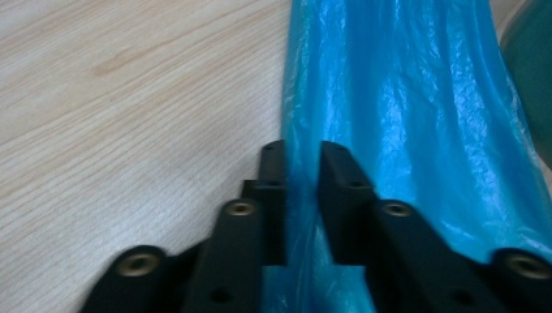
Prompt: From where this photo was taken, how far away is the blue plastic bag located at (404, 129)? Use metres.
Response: 0.112

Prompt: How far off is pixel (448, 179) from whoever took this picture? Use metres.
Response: 0.102

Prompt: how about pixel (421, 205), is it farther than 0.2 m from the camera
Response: no

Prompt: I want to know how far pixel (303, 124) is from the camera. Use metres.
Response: 0.111

